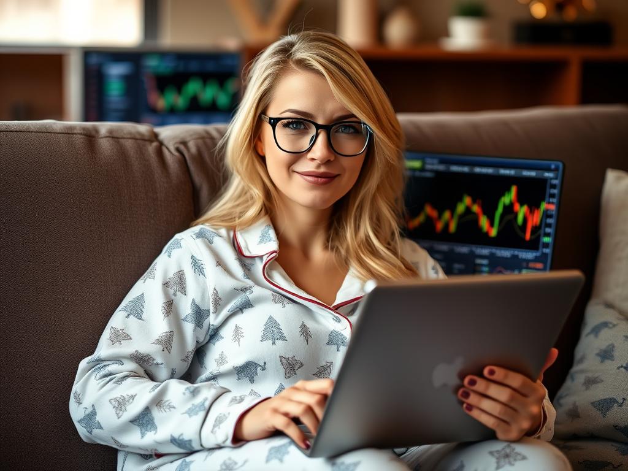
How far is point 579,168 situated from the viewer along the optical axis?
185cm

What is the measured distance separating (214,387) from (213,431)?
0.26 feet

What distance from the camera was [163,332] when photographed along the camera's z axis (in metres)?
1.21

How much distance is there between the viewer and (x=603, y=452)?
1.38 m

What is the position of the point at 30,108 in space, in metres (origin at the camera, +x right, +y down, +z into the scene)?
(-1.28, -0.57, 3.41)

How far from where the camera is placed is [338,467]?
1009mm

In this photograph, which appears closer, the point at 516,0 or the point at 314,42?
the point at 314,42

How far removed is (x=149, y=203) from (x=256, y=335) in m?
0.34

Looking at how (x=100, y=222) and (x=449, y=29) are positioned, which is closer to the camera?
(x=100, y=222)

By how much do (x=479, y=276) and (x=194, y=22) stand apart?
2.87 meters

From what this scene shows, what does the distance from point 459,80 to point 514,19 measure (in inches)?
15.3

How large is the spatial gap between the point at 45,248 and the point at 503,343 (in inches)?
30.4

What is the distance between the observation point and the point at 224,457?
3.58 feet

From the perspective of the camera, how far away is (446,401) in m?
1.02

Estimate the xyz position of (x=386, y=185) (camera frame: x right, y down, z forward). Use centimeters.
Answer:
(14, -10, 152)

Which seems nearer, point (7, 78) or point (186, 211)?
point (186, 211)

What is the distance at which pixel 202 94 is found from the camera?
3.17 metres

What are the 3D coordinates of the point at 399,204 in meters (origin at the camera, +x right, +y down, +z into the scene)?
(0.18, -0.07, 1.62)

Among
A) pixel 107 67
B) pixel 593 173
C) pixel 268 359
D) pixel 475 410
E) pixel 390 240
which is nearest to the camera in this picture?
pixel 475 410

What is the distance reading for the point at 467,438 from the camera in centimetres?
111

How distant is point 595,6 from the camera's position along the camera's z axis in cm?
367

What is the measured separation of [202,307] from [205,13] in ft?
8.27

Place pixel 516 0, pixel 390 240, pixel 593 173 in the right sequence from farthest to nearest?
pixel 516 0
pixel 593 173
pixel 390 240
